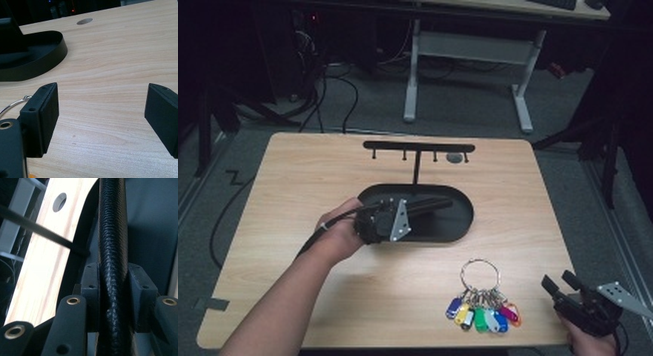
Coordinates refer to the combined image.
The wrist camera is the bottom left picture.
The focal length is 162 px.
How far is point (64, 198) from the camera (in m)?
0.372
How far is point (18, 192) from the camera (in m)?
1.425
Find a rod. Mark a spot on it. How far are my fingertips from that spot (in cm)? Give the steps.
Where the fingertips would meet: pixel (110, 277), depth ~ 11.4 cm
Rod: pixel (111, 233), depth ~ 10.6 cm
Ahead = object depth - fingertip depth = 10.6 - 11.4 = -0.8 cm
Right of the fingertips ~ 0.0 cm
Down from the fingertips ~ -2.9 cm
Total distance = sqrt(ahead**2 + right**2 + down**2) = sqrt((-0.8)**2 + 0.0**2 + (-2.9)**2) = 3.0 cm
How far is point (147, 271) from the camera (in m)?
0.199
